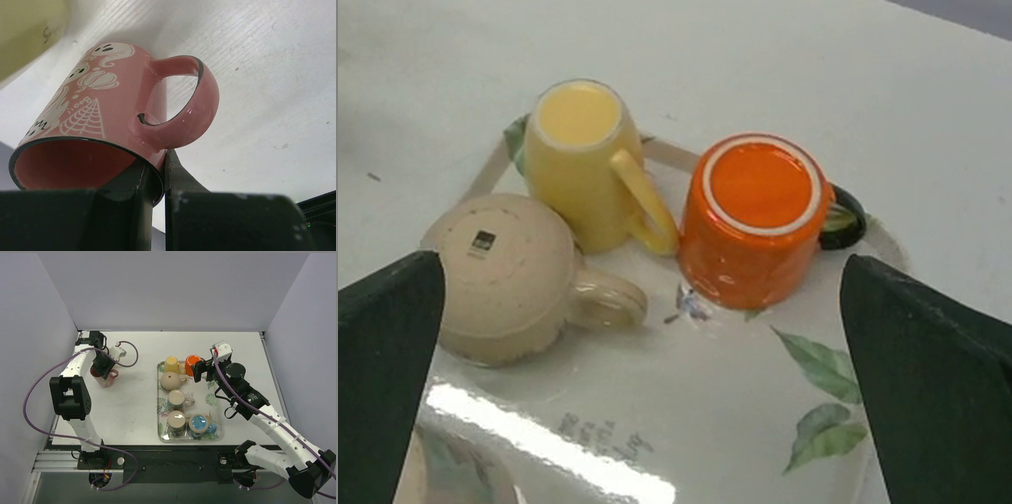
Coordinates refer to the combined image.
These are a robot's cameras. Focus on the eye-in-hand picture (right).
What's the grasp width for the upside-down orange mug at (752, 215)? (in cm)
I'd put it at 8 centimetres.
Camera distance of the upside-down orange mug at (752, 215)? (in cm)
Looks like 39 centimetres.
